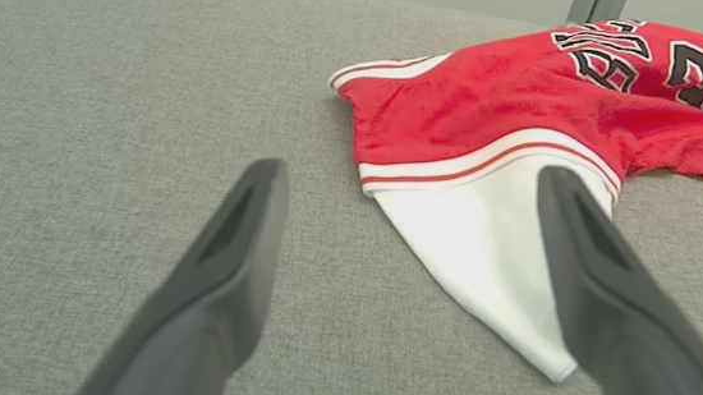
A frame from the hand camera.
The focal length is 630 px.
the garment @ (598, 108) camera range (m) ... 0.34
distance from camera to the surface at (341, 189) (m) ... 0.32
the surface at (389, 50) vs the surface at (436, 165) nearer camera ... surface at (436, 165)
